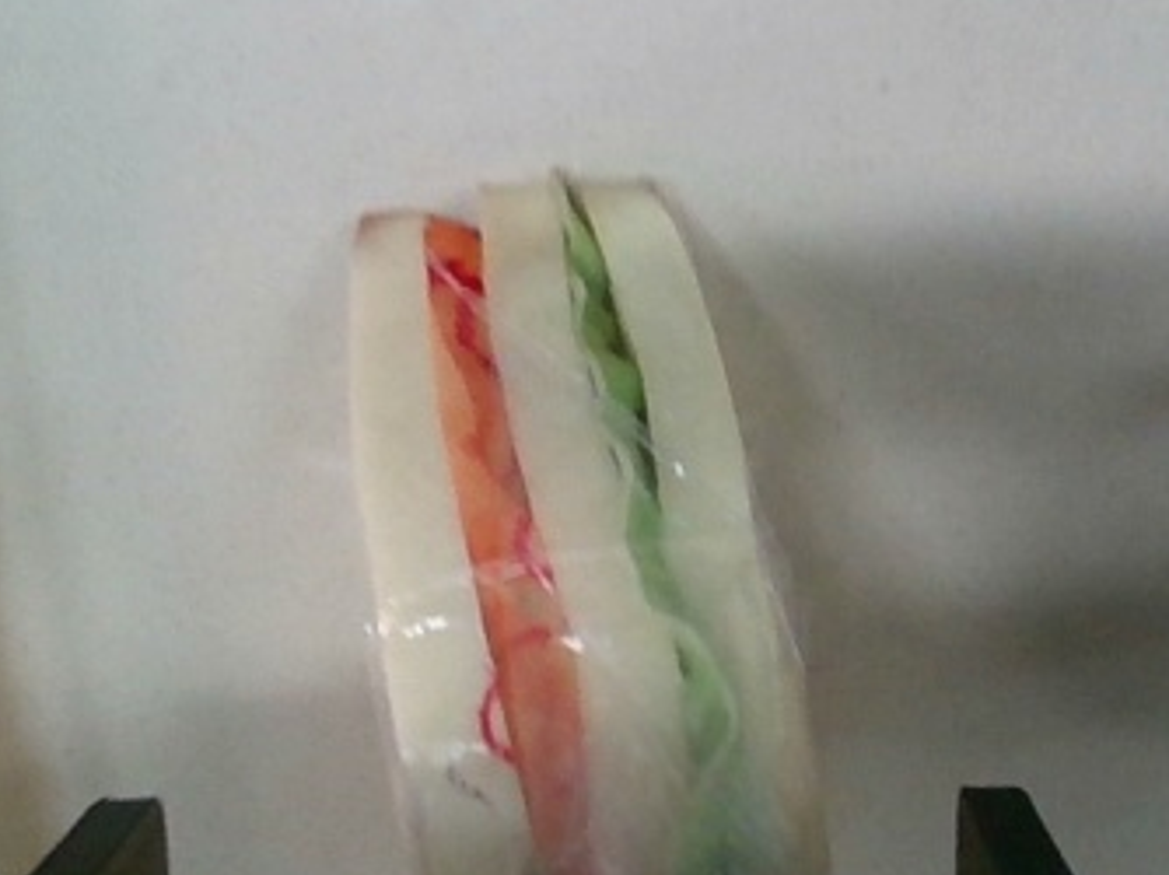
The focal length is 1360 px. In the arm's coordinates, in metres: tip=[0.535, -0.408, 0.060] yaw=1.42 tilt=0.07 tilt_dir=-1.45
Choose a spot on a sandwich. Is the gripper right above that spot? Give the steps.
Sandwich: pixel (593, 652)
Where the gripper would land: (554, 752)
Gap right in the picture ≈ 0.007 m
Gap up in the picture ≈ 0.020 m
Picture right, in the arm's axes = (cos(yaw), sin(yaw)) = (cos(1.42), sin(1.42)) = (0.150, 0.989)
Picture up, in the arm's axes = (-sin(yaw), cos(yaw)) = (-0.989, 0.150)
Move = gap right * picture right + gap up * picture up = 0.007 * (0.150, 0.989) + 0.020 * (-0.989, 0.150) = (-0.019, 0.010) m
Goal = tip + move = (0.535, -0.408) + (-0.019, 0.010) = (0.516, -0.398) m
Length of the move = sqrt((-0.019)^2 + 0.010^2) = 0.021 m
Lined up (within 0.02 m)? 0.021 >= 0.02, so no
